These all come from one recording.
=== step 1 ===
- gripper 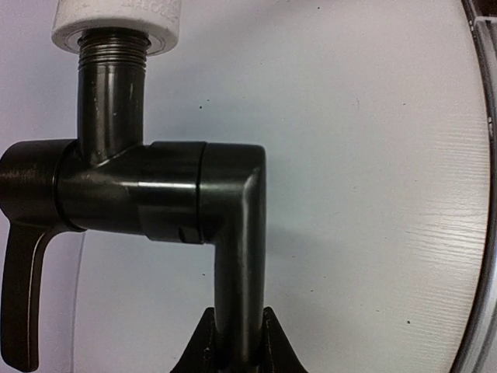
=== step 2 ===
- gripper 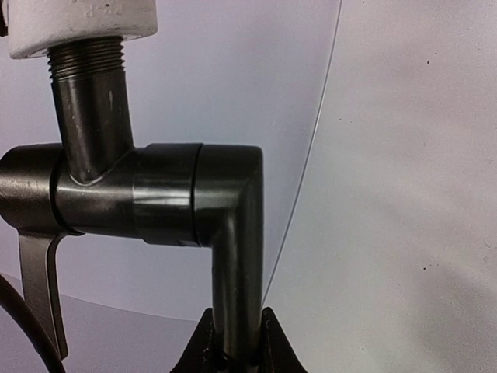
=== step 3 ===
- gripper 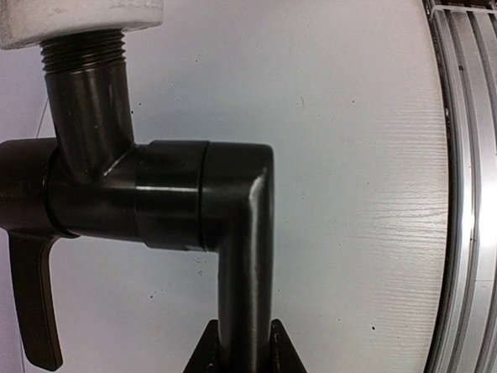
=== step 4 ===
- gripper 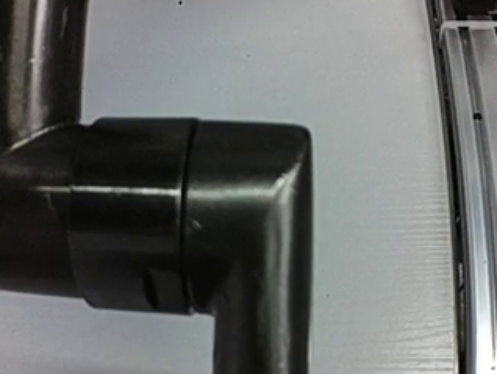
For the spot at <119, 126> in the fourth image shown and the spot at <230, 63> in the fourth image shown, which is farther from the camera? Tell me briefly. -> The spot at <230, 63> in the fourth image shown is farther.
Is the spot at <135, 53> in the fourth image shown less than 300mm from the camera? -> No
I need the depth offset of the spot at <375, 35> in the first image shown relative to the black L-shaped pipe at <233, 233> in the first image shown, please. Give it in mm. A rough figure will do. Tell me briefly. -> The spot at <375, 35> in the first image shown sits 214mm further back.
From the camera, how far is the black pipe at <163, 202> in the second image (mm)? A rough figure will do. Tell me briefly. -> 58mm from the camera.
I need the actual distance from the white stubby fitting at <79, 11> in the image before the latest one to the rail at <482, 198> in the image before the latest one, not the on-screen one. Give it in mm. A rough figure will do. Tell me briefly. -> They're about 294mm apart.
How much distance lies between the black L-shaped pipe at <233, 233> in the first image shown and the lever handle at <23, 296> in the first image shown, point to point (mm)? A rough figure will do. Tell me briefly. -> The distance is about 69mm.
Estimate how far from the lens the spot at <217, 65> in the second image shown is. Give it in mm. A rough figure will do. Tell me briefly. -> It's 570mm away.
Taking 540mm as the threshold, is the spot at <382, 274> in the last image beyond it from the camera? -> No
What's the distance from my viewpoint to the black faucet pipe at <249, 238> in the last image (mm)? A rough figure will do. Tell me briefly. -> Roughly 61mm from the viewpoint.
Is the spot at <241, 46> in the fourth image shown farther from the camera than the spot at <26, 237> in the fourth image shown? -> Yes
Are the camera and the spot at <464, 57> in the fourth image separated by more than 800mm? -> No
